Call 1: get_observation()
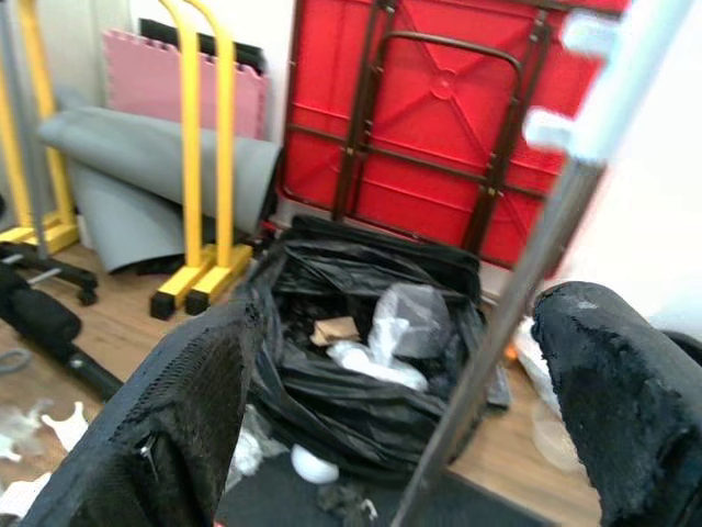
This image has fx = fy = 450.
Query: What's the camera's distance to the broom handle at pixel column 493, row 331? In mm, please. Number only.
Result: 265
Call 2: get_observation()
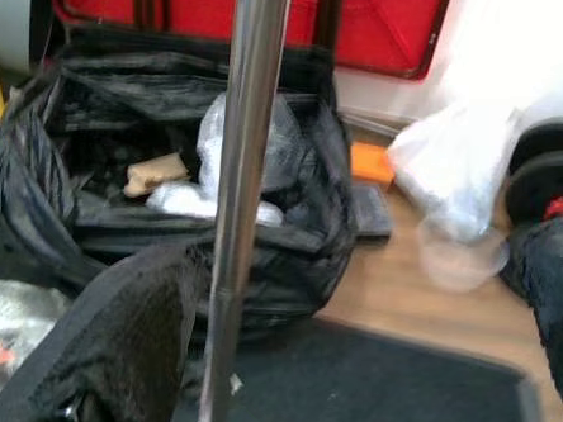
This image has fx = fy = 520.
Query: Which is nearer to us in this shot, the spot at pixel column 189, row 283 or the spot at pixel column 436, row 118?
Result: spot at pixel column 189, row 283
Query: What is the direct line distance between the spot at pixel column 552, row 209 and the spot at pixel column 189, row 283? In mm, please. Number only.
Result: 1002
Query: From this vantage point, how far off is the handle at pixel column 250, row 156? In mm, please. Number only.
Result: 164
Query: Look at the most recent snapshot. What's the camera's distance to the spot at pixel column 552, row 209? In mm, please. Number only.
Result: 949
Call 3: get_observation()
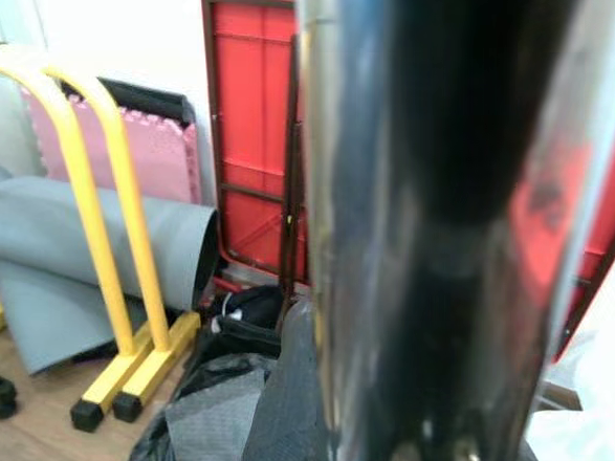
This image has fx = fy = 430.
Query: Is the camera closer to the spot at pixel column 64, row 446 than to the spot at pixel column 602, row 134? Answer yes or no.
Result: no
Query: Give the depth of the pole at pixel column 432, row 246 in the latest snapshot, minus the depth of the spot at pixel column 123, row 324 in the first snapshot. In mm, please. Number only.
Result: -1010
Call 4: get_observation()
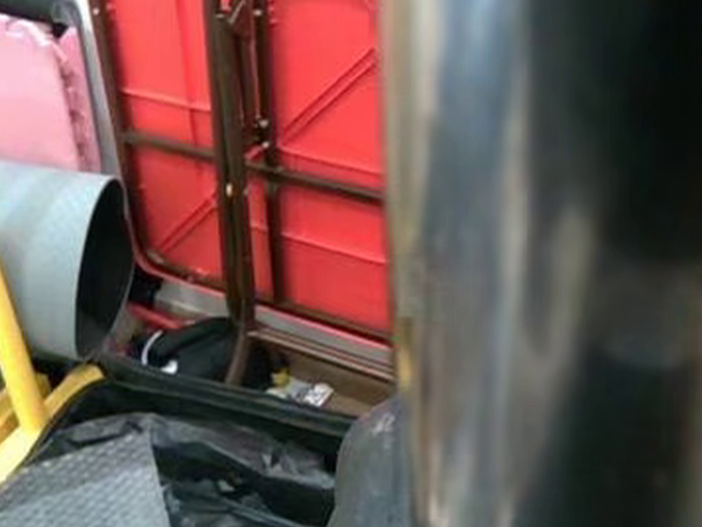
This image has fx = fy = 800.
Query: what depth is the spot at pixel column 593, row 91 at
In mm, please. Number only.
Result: 61
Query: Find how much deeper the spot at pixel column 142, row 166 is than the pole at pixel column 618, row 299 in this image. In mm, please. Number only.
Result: 1078
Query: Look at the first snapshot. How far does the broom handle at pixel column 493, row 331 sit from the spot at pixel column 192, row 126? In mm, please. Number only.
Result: 958
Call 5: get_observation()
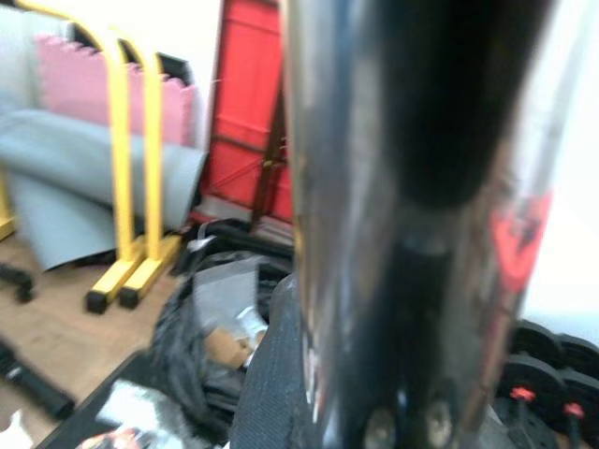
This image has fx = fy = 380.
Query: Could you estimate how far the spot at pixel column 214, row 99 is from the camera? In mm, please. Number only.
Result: 1150
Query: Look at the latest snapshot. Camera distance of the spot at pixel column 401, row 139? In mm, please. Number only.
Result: 60
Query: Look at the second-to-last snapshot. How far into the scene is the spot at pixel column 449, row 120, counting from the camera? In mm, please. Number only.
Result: 67
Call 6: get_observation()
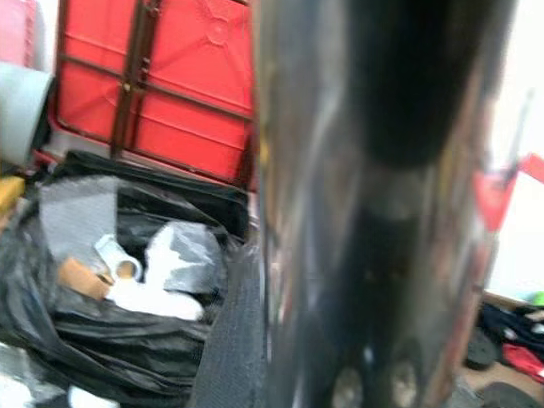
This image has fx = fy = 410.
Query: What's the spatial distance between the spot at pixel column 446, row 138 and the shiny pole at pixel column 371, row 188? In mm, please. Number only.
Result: 14
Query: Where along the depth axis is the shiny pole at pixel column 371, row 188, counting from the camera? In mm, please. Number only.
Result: 66
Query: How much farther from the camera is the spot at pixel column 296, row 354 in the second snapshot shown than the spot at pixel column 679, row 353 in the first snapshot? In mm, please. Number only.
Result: 683
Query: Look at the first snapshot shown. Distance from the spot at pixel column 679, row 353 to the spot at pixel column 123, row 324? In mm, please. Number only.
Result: 1179
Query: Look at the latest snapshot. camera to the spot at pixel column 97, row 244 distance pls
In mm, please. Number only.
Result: 859
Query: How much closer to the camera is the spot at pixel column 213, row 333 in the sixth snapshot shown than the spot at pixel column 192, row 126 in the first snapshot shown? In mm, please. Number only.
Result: 948
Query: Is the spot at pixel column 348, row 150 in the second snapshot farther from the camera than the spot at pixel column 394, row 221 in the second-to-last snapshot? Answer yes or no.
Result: yes
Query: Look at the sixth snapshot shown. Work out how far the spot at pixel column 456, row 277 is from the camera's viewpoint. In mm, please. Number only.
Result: 74
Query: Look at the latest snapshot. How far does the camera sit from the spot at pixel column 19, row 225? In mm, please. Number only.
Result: 741
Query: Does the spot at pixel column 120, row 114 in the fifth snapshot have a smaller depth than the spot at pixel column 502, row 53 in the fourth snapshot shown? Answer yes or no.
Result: no
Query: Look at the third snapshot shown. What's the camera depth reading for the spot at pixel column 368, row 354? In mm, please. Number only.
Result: 72
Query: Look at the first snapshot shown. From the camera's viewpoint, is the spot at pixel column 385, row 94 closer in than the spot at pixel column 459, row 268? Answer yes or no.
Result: no
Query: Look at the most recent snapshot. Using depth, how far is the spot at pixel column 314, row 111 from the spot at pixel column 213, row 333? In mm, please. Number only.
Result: 52
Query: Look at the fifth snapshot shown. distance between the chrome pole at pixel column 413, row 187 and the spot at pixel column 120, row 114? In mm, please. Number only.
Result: 998
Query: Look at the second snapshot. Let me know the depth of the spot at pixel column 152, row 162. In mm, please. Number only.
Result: 842
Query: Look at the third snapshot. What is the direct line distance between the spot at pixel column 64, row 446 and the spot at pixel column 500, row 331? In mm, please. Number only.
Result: 1091
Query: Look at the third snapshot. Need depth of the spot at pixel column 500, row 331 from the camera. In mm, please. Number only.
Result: 69
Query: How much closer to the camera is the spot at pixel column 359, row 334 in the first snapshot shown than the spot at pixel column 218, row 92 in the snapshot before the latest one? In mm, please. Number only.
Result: 184
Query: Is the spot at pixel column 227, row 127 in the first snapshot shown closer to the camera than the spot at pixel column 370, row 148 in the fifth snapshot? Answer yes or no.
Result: no
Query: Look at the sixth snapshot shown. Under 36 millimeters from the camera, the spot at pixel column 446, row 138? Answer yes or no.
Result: no
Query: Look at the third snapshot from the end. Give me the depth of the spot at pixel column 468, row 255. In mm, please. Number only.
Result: 69
